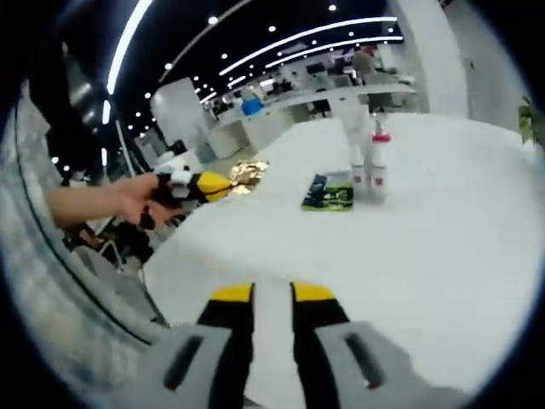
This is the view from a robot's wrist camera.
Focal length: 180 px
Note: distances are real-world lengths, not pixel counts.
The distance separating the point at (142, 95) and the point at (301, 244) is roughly 17 ft.
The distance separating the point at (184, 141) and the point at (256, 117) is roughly 8 ft.
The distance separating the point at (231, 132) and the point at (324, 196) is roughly 12 ft.
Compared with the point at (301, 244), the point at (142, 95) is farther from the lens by 9 ft.
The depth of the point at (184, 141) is 13 ft.
